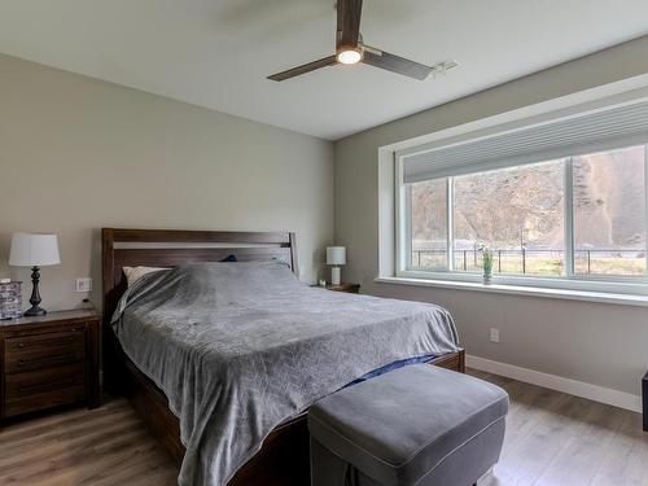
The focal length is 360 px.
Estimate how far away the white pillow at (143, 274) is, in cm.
299.2
